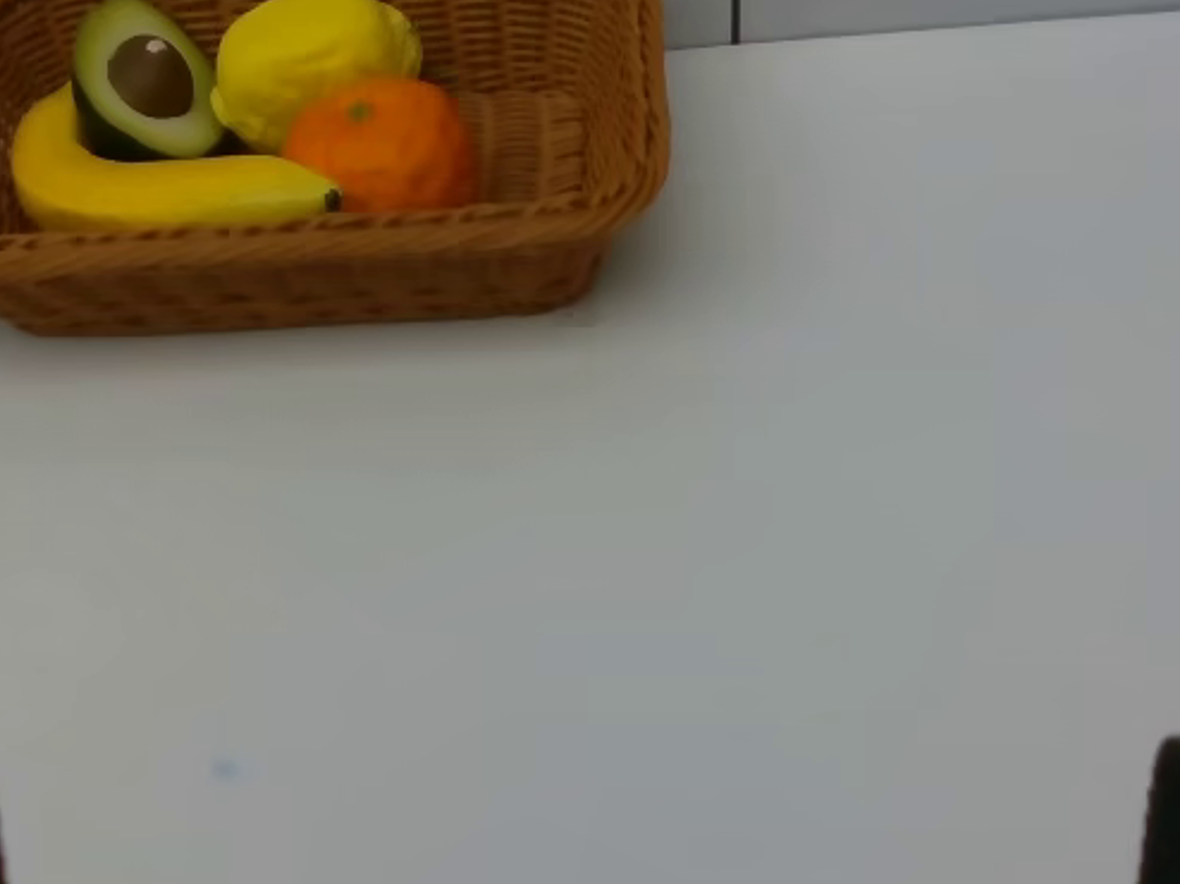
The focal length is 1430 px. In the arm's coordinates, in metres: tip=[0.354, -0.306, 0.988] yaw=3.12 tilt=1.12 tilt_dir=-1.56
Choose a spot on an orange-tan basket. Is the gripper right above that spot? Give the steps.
Orange-tan basket: pixel (273, 278)
Going straight down, the gripper lands: below the picture
Gap right in the picture ≈ -0.115 m
Gap up in the picture ≈ 0.343 m
Picture right, in the arm's axes = (cos(yaw), sin(yaw)) = (cos(3.12), sin(3.12)) = (-1.000, 0.022)
Picture up, in the arm's axes = (-sin(yaw), cos(yaw)) = (-0.022, -1.000)
Move = gap right × picture right + gap up × picture up = -0.115 × (-1.000, 0.022) + 0.343 × (-0.022, -1.000) = (0.107, -0.346) m
New position = tip + move = (0.354, -0.306) + (0.107, -0.346) = (0.461, -0.652) m
Distance to move = √(0.107² + (-0.346)²) = 0.362 m
Lined up (within 0.02 m)? 0.362 ≥ 0.02, so no
